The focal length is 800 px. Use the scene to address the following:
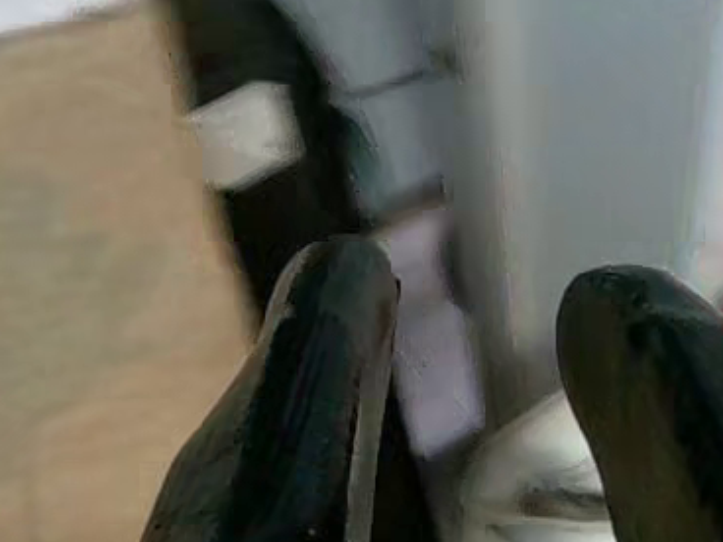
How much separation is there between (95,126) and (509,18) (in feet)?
0.634

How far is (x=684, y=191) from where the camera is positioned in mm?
295

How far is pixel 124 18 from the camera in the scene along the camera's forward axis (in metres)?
0.342

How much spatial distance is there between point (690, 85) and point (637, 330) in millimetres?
224

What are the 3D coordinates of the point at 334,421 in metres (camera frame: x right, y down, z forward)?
(-0.002, 0.012, 0.066)

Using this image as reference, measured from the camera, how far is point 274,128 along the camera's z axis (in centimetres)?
40.1

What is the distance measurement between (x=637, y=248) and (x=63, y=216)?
0.829 feet

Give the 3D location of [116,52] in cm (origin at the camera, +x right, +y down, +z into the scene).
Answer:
(-10.5, -9.5, 34.6)

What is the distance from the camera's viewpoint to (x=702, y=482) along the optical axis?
0.062 m

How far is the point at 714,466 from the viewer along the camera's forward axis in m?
0.061

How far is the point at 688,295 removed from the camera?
82 mm

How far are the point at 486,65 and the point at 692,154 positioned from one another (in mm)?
134

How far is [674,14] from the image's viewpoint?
0.260 meters

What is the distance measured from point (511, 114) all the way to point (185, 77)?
161 mm

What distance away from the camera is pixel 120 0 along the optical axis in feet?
1.142

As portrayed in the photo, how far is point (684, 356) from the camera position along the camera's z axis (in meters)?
0.069

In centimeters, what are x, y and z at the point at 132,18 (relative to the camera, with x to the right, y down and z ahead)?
(-9.8, -10.9, 34.4)
